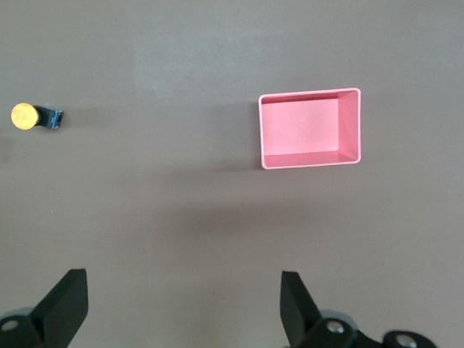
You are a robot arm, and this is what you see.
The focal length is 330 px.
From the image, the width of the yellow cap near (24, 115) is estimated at 40 mm.
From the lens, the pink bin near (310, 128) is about 542 mm away.
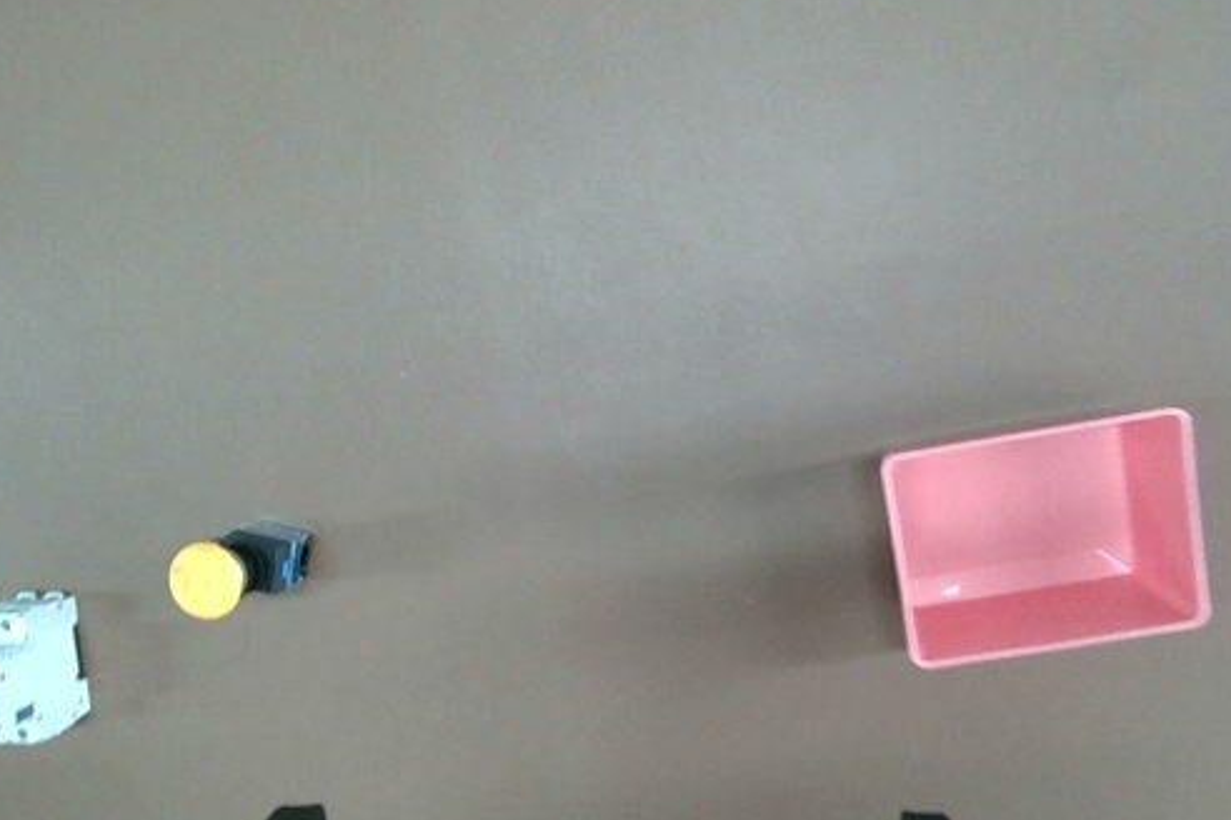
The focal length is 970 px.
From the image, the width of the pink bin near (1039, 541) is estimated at 153 mm.
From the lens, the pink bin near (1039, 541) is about 534 mm away.
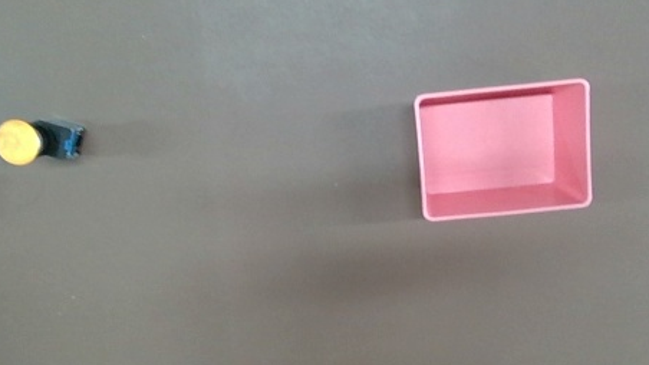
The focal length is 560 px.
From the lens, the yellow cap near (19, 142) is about 473 mm away.
